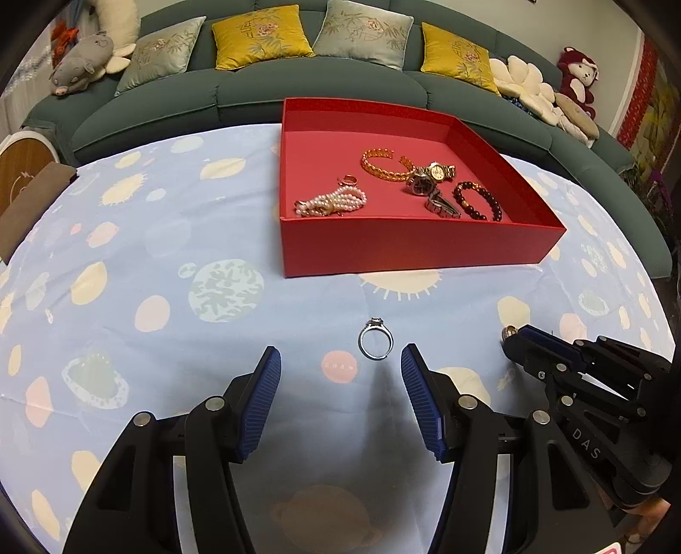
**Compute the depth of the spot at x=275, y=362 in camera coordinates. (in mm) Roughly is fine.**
112 mm, roughly.

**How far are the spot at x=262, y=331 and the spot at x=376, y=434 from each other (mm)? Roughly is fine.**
It comes to 84 mm.

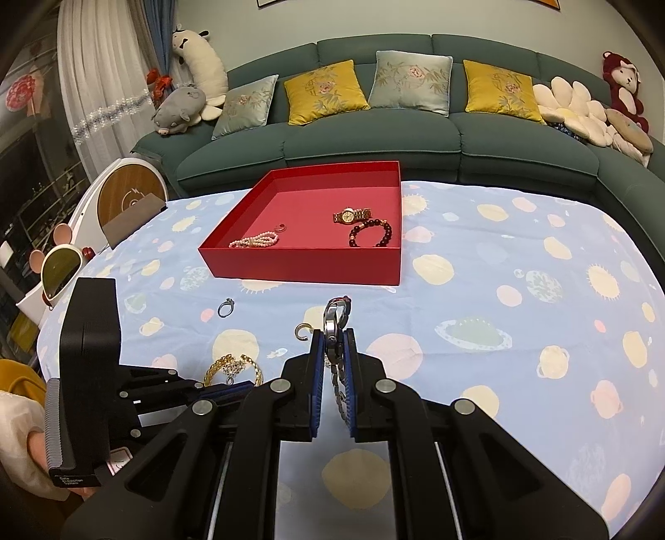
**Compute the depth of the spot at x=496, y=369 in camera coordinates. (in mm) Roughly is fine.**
168 mm, roughly.

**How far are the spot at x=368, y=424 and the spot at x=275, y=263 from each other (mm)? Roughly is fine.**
It comes to 226 mm.

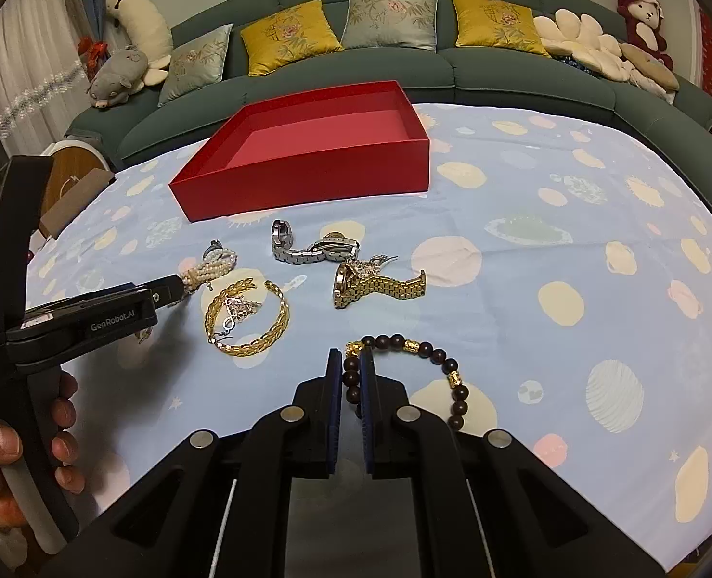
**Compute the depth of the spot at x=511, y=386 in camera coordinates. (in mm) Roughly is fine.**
132 mm, roughly.

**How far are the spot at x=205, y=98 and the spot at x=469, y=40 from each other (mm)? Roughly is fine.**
It comes to 1113 mm.

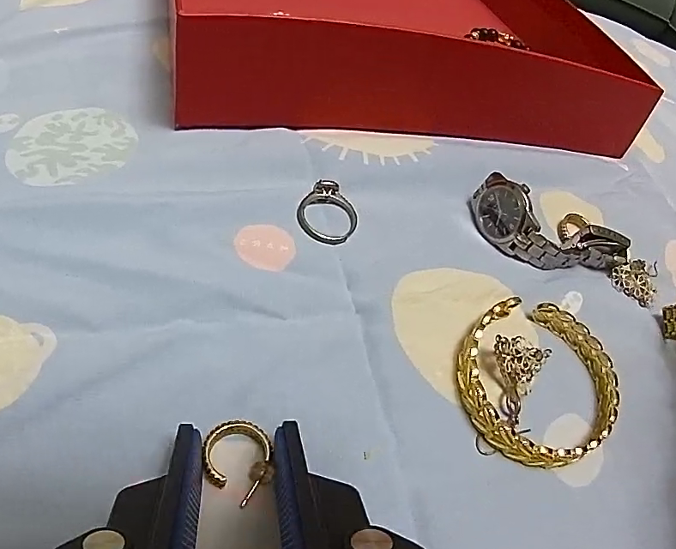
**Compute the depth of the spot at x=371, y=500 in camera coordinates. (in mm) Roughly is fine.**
124 mm, roughly.

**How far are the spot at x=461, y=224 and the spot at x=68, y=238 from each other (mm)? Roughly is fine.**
It comes to 137 mm.

